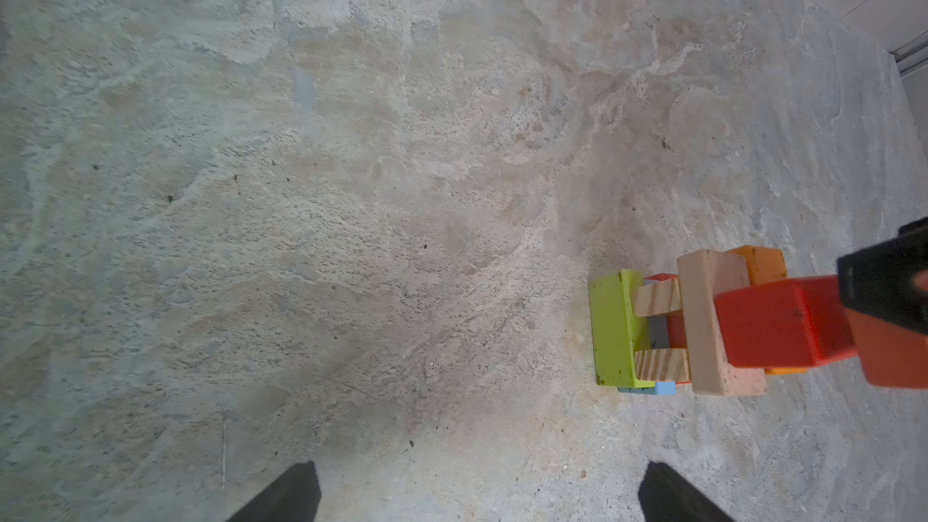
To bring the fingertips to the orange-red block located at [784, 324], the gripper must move 4 inches right, 1 inch up and 2 inches forward.
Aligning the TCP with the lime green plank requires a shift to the right.
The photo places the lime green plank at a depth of 8 inches.
